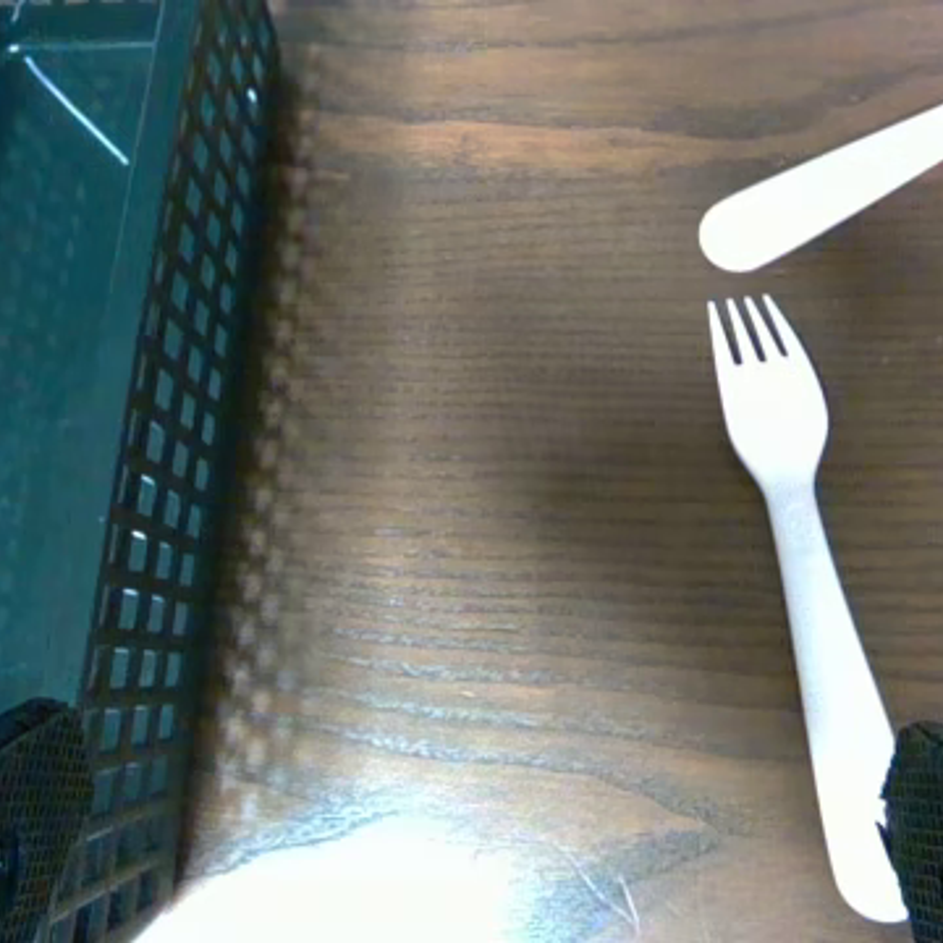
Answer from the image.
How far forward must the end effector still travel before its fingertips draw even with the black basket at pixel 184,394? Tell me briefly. 11.9 cm forward.
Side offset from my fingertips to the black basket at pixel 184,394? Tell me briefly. 7.1 cm left or so.
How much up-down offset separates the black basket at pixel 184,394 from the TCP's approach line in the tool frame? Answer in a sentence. Jog 0.3 cm up.
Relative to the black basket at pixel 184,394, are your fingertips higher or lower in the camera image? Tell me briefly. The fingertips are lower in the camera image.
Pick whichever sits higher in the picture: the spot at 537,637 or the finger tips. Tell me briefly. In the picture, the spot at 537,637 appears higher than the finger tips.
